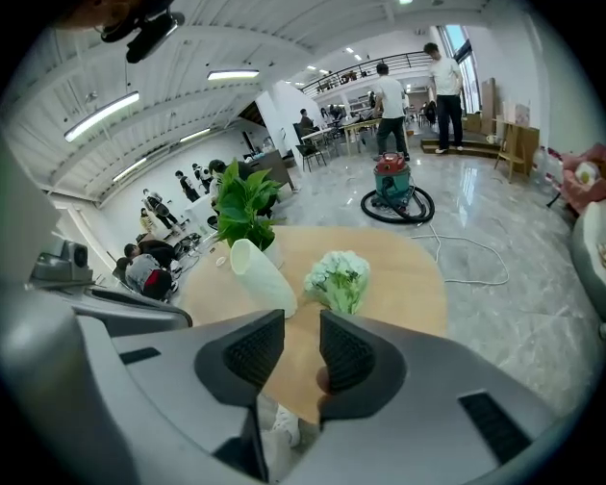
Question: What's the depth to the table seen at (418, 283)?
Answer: Roughly 26.5 cm

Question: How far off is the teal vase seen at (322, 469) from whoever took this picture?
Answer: Not found

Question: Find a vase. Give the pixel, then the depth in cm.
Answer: (262, 276), 23.2 cm

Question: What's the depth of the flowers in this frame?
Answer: Roughly 26.1 cm

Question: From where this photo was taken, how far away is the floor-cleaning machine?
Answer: Roughly 109.7 cm

